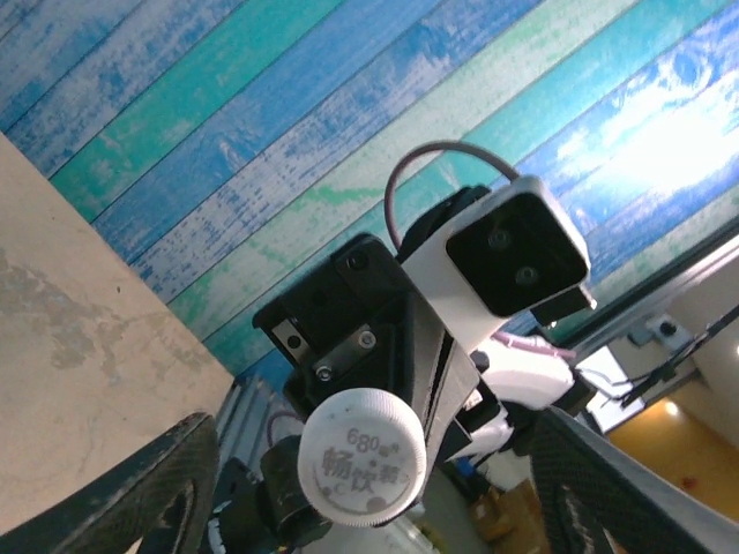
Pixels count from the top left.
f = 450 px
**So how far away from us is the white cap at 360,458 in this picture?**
10.0 centimeters

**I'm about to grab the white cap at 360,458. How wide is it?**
2.9 centimeters

